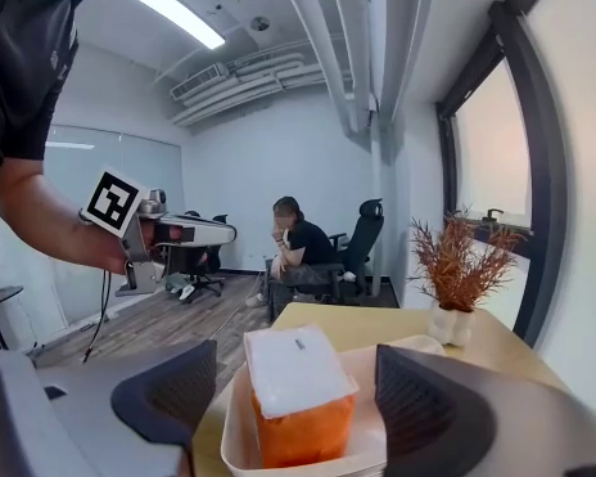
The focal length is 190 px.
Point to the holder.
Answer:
(306, 475)

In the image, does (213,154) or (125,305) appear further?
(213,154)

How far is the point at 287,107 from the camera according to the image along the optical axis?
8.394 feet

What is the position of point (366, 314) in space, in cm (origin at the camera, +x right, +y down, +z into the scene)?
(19.0, 20.6, 49.5)

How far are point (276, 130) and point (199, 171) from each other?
153.6cm

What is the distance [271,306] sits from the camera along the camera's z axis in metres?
1.549

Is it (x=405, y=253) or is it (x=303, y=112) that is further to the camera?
(x=303, y=112)

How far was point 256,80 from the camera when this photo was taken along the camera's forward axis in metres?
2.131

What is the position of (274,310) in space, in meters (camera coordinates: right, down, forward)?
(-0.199, 0.601, 1.552)

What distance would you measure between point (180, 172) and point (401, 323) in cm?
377.9

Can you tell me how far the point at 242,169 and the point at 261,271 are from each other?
166.4cm

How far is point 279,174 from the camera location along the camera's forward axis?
8.969ft

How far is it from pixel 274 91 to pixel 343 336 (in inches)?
117.32

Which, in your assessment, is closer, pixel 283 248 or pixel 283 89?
pixel 283 248

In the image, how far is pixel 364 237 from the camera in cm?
157.0

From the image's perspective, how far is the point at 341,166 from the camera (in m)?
2.456

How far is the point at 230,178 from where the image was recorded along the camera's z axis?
2.982 metres

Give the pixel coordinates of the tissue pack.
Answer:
[298, 395]

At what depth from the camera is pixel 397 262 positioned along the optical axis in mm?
1940
